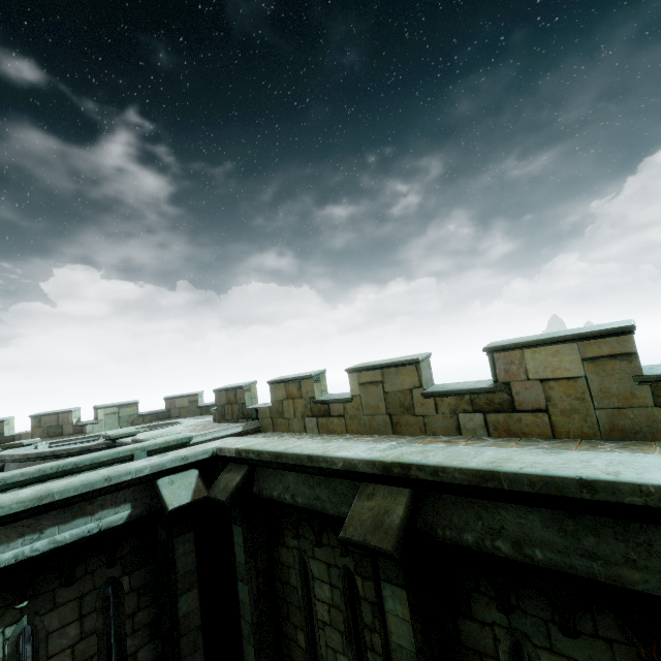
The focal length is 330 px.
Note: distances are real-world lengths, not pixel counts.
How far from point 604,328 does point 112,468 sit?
873 centimetres

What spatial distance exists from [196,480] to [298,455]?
8.06 ft

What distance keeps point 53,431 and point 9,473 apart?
14023mm

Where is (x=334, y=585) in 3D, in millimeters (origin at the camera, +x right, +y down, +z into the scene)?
(54, 3776, 4902)

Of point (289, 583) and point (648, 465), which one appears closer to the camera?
point (648, 465)

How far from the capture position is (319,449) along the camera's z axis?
4965 mm

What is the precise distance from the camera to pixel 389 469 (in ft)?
12.5

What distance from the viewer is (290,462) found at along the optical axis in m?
5.01

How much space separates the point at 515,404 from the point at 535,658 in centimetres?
403

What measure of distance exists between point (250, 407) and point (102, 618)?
763cm

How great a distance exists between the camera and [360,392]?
8.98 metres

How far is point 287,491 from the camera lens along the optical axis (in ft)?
17.4

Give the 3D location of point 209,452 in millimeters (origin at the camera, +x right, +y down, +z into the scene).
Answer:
(-2378, 2398, 6477)

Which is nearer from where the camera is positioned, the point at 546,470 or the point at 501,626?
the point at 546,470

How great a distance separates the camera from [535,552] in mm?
2920

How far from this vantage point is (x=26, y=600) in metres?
4.61

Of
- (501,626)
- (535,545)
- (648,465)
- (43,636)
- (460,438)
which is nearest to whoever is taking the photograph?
(648,465)

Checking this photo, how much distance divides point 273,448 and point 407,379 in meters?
3.84

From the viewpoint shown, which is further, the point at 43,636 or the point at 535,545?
the point at 43,636

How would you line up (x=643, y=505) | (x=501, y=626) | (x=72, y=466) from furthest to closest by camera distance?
(x=72, y=466), (x=501, y=626), (x=643, y=505)

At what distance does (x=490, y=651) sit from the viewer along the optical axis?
3.41m

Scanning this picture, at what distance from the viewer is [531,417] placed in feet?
20.4

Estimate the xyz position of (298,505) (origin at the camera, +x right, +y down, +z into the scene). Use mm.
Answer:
(-482, 2677, 5055)
